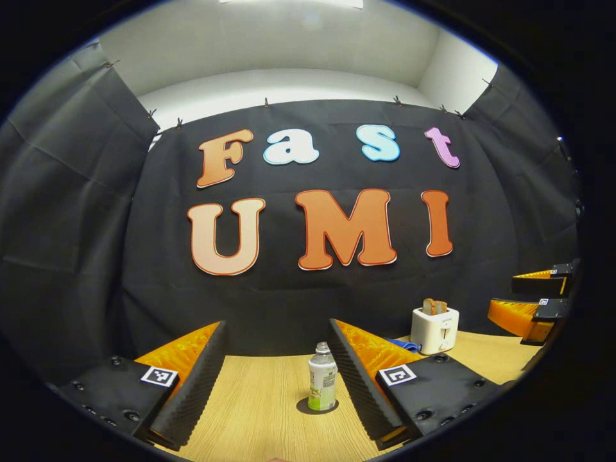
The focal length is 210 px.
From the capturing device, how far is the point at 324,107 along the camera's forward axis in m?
1.036

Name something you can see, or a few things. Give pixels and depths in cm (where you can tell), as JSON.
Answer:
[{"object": "toaster", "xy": [434, 328], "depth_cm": 51.0}, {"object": "wooden table", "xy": [251, 410]}, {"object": "dark coaster", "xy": [303, 407]}]

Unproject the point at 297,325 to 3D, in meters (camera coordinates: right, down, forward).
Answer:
(-0.027, 0.385, 0.670)

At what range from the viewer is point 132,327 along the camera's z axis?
51.1 cm

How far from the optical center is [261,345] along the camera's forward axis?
649mm

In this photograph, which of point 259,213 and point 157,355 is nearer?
point 157,355

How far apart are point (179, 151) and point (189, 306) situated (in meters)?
0.962

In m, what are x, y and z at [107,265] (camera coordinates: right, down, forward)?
(-0.737, 0.146, 0.477)

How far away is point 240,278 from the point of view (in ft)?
2.258

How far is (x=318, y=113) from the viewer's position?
1.014 metres

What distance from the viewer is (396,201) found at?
2.587ft

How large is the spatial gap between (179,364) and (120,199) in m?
0.992

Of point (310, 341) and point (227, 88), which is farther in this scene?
point (227, 88)

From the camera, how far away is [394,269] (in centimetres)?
72.2

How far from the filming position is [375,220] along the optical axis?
0.757 meters

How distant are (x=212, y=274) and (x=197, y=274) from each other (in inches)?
2.52

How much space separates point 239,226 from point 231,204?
0.125 meters

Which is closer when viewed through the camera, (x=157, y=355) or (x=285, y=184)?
(x=157, y=355)
